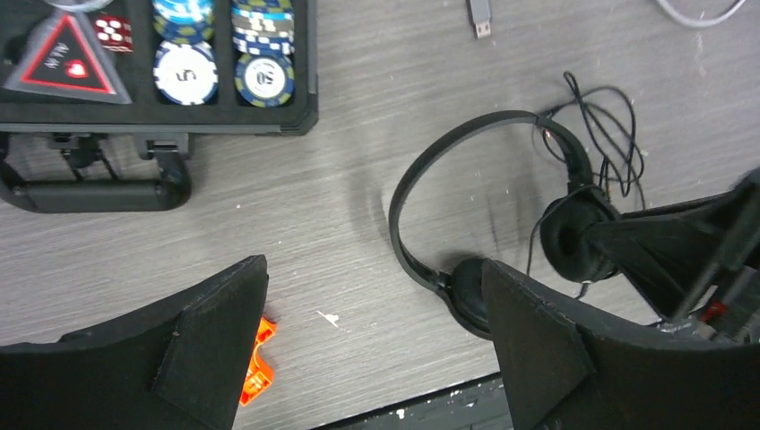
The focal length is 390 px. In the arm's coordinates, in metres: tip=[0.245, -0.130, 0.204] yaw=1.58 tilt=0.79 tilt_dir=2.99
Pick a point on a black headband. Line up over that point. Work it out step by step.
Black headband: at (431, 278)
Where the gripper would land: (343, 217)
Offset right in the picture ≈ 0.077 m
Offset up in the picture ≈ -0.054 m
Picture right, in the arm's axes = (cos(yaw), sin(yaw)) = (cos(1.58), sin(1.58)) = (-0.009, 1.000)
Picture up, in the arm's axes = (-sin(yaw), cos(yaw)) = (-1.000, -0.009)
Move = offset right × picture right + offset up × picture up = 0.077 × (-0.009, 1.000) + (-0.054) × (-1.000, -0.009) = (0.053, 0.077) m
Target = tip + move = (0.245, -0.130) + (0.053, 0.077) = (0.298, -0.053) m
Length of the move = √(0.053² + 0.077²) = 0.093 m
Already lined up (within 0.02 m)? 0.093 ≥ 0.02, so no
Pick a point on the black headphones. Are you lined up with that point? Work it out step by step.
Black headphones: at (582, 210)
Where the gripper would land: (343, 217)
Offset right in the picture ≈ 0.173 m
Offset up in the picture ≈ 0.010 m
Picture right, in the arm's axes = (cos(yaw), sin(yaw)) = (cos(1.58), sin(1.58)) = (-0.009, 1.000)
Picture up, in the arm's axes = (-sin(yaw), cos(yaw)) = (-1.000, -0.009)
Move = offset right × picture right + offset up × picture up = 0.173 × (-0.009, 1.000) + 0.010 × (-1.000, -0.009) = (-0.012, 0.173) m
Target = tip + move = (0.245, -0.130) + (-0.012, 0.173) = (0.233, 0.043) m
Length of the move = √((-0.012)² + 0.173²) = 0.173 m
Lined up (within 0.02 m)? 0.173 ≥ 0.02, so no
